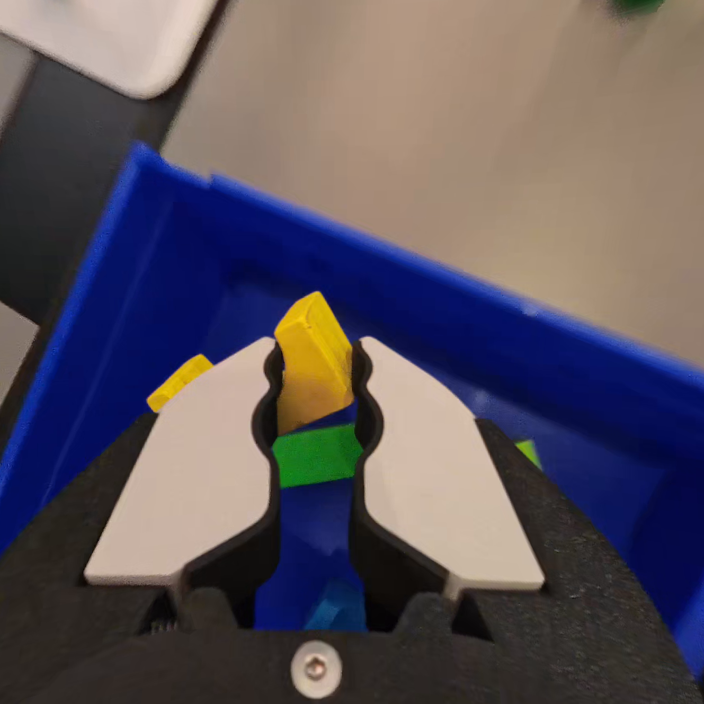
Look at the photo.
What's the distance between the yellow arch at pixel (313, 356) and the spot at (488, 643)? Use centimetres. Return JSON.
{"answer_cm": 8.2}

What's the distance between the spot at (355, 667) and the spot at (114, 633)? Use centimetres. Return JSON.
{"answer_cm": 3.2}

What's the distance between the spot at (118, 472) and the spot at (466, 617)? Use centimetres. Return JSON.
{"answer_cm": 6.4}

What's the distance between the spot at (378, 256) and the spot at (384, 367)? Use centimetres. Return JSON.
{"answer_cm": 5.5}

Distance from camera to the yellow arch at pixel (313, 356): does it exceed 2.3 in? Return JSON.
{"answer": true}

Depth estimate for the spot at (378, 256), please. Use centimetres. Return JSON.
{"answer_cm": 15.3}

